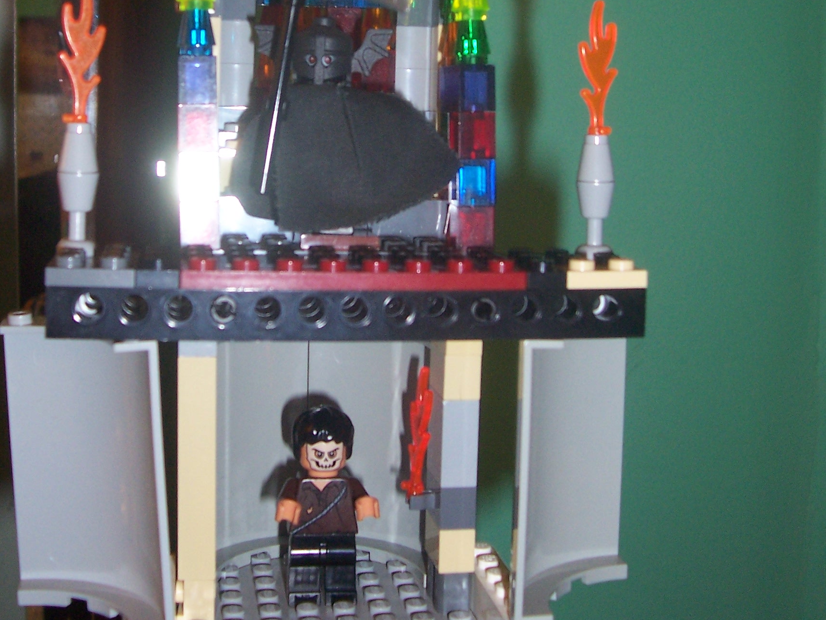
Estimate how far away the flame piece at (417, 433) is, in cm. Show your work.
Edge pixels: (425, 365), (409, 500)
Physical size ≈ 2.9 cm
Size in pixels = √((425 − 409)² + (500 − 365)²) = 136 px
Focal length ≈ 1210 px
Distance = focal length × physical size / size in pixels = 1210 × 2.9 / 136 = 25.8 cm
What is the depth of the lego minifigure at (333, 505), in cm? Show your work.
Edge pixels: (318, 406), (332, 602)
Physical size ≈ 4.3 cm
Size in pixels = √((332 − 318)² + (602 − 406)²) = 196 px
Distance = focal length × physical size / size in pixels = 1210 × 4.3 / 196 = 26.5 cm
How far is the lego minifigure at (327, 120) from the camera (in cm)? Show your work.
Edge pixels: (298, 32), (443, 186)
Physical size ≈ 4.3 cm
Size in pixels = √((443 − 298)² + (186 − 32)²) = 212 px
Distance = focal length × physical size / size in pixels = 1210 × 4.3 / 212 = 24.5 cm
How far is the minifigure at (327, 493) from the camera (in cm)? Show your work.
Edge pixels: (319, 405), (332, 602)
Physical size ≈ 4.3 cm
Size in pixels = √((332 − 319)² + (602 − 405)²) = 197 px
Distance = focal length × physical size / size in pixels = 1210 × 4.3 / 197 = 26.4 cm
